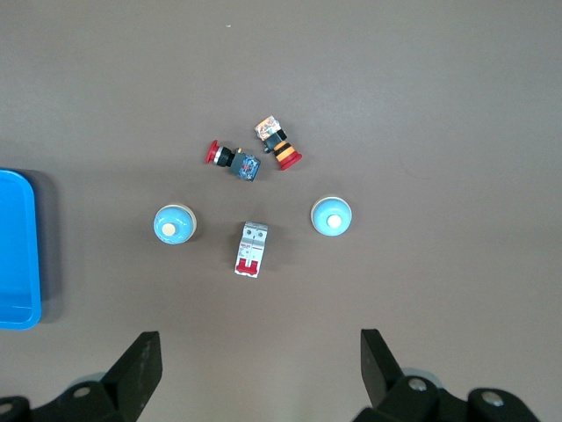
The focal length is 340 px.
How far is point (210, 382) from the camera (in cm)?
61.7
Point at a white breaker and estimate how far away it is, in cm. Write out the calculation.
Location: (252, 243)
Edges: (245, 275), (256, 223)
Span in pixels = √((256 − 245)² + (275 − 223)²) = 53 px
Physical span ≈ 8.0 cm
Depth = focal length × physical span / span in pixels = 340 × 8.0 / 53 = 51.3 cm
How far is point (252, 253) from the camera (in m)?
0.496
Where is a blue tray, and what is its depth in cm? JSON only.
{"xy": [20, 290], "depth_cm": 57.0}
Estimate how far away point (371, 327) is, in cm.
59.5
